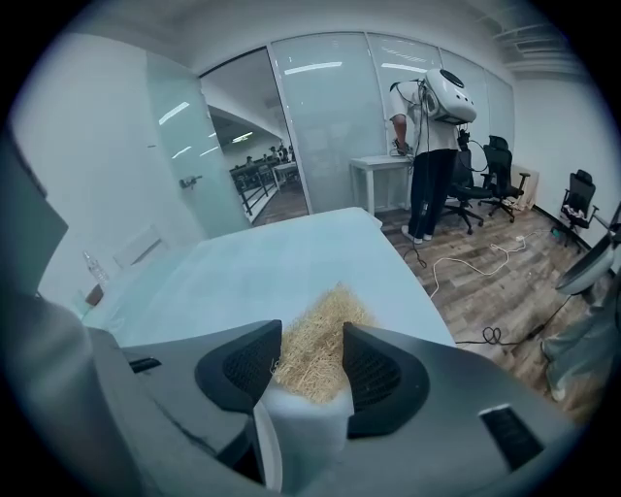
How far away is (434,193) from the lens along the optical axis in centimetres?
91.3

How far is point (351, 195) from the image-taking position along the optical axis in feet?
5.559

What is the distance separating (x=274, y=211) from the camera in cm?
265.3

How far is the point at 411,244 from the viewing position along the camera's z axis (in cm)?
123.8

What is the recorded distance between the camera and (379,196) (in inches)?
66.64

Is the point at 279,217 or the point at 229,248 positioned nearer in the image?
the point at 229,248

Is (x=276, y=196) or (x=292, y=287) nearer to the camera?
(x=292, y=287)

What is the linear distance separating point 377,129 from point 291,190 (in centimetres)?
266.2

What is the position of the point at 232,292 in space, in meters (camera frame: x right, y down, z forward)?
(-0.106, 0.059, 0.182)

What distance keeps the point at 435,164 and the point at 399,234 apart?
2.522 ft

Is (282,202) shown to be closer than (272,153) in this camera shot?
Yes

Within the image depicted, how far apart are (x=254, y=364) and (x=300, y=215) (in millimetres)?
2256

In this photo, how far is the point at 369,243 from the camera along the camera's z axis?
0.205 m

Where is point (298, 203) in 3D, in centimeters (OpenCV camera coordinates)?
(-22.4, -86.7, 268.3)

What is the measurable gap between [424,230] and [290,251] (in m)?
1.402

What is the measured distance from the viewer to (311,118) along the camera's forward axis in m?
1.209

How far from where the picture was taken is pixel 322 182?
1.613m

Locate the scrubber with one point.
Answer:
[320, 345]
